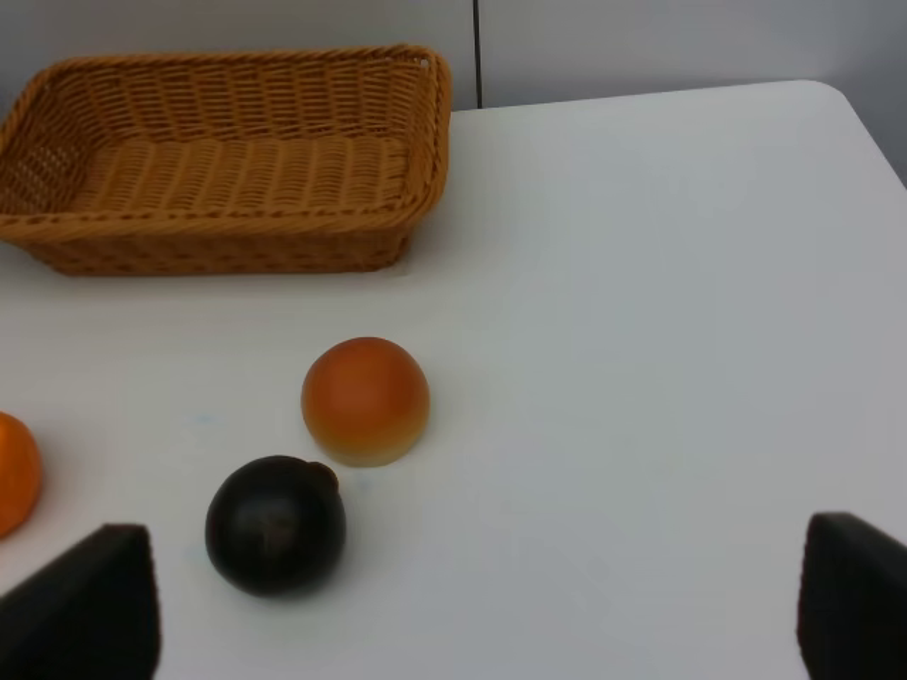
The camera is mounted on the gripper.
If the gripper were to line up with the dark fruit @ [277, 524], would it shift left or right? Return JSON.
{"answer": "left"}
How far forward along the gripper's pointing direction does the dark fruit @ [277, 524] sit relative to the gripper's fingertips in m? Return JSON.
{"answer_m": 0.214}
